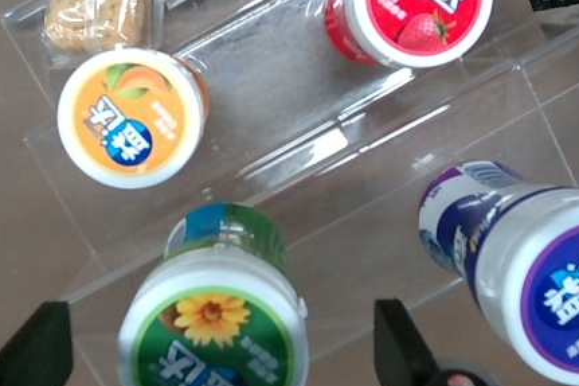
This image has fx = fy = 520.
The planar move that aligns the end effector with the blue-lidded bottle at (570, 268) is 9.6 cm right and 1.5 cm up.
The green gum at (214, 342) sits 1.5 cm from the gripper's fingertips.
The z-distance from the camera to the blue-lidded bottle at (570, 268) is 14.3 cm.
